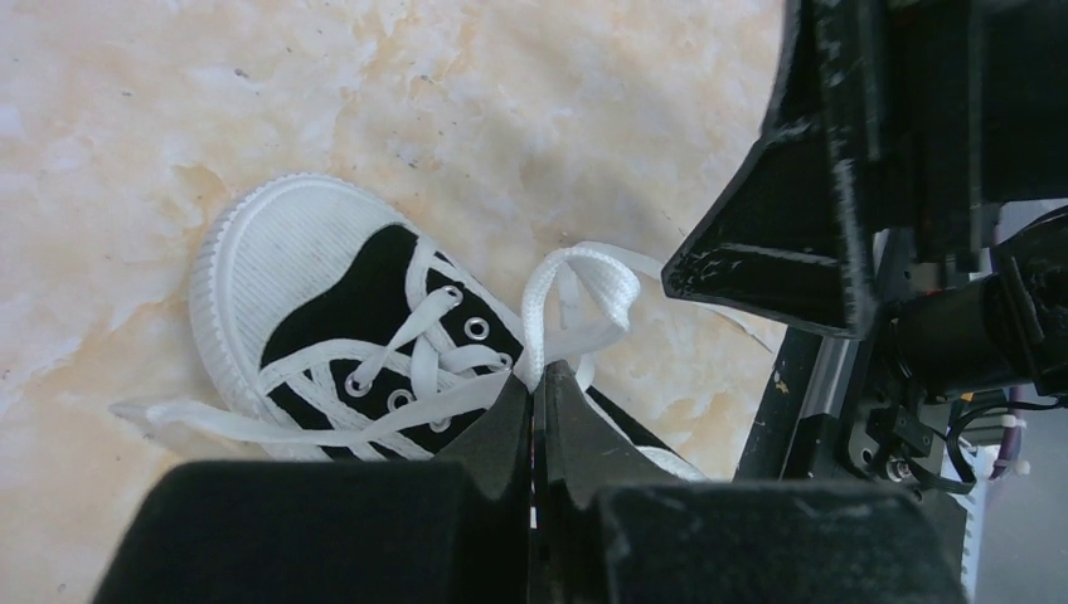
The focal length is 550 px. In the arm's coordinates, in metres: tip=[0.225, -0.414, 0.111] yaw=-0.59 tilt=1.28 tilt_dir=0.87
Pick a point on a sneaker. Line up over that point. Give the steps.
Sneaker: pixel (362, 342)
Where the gripper would land: (460, 426)
Error right in the image ≈ -0.046 m
Error up in the image ≈ 0.018 m
Image right, in the arm's axes = (cos(yaw), sin(yaw)) = (cos(-0.59), sin(-0.59)) = (0.831, -0.556)
Image up, in the arm's axes = (-sin(yaw), cos(yaw)) = (0.556, 0.831)
Move = error right × image right + error up × image up = -0.046 × (0.831, -0.556) + 0.018 × (0.556, 0.831) = (-0.028, 0.041) m
Target = tip + move = (0.225, -0.414) + (-0.028, 0.041) = (0.197, -0.373) m
Length of the move = √((-0.028)² + 0.041²) = 0.050 m
Lined up to begin with (within 0.02 m)? 0.050 ≥ 0.02, so no
